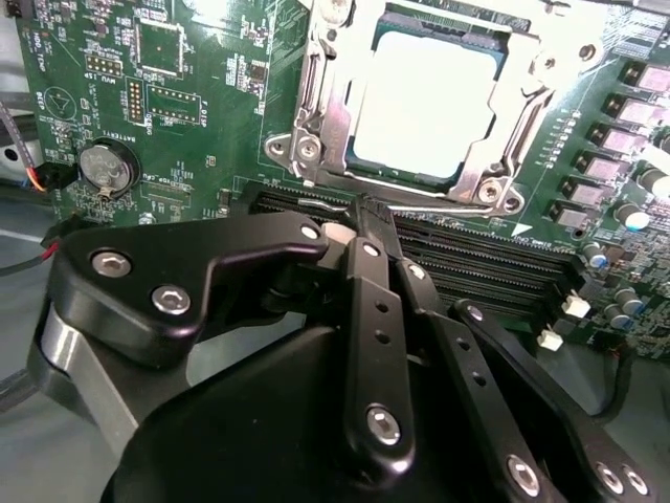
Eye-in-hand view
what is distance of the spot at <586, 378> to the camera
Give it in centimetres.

It's about 18.6 cm away.

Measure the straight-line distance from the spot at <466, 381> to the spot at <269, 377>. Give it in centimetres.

Straight line: 3.8 cm.

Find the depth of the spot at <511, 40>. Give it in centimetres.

12.7 cm from the camera.

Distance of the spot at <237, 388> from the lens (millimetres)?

I'd say 68 mm.

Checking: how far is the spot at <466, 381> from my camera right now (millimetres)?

80 mm from the camera.

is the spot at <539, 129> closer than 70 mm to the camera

No

